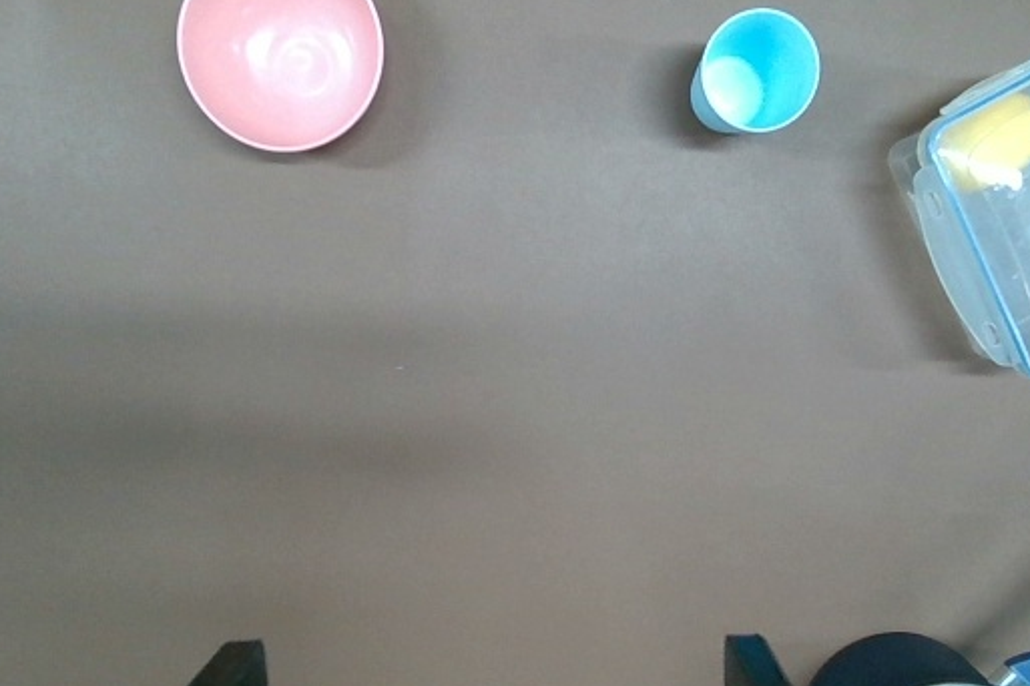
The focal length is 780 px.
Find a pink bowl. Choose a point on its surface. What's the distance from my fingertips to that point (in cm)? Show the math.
Where the fingertips would meet: at (499, 646), depth ≈ 16.4 cm
Pink bowl: at (280, 45), depth ≈ 54.1 cm
Ahead = object depth - fingertip depth = 54.1 - 16.4 = 37.7 cm
Right of the fingertips ≈ -17.9 cm
Down from the fingertips ≈ -28.4 cm
Straight-line distance = sqrt(ahead^2 + right^2 + down^2) = sqrt(37.7^2 + (-17.9)^2 + (-28.4)^2) = 50.5 cm
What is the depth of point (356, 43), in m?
0.532
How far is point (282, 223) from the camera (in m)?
0.573
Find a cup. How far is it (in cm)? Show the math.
Pixel: (757, 71)
Edges: (755, 9), (755, 131)
Size in pixels = 131 - 9 = 122 px
Actual size ≈ 8.1 cm
Depth = focal length * actual size / size in pixels = 780 * 8.1 / 122 = 51.8 cm
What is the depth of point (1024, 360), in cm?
54.7
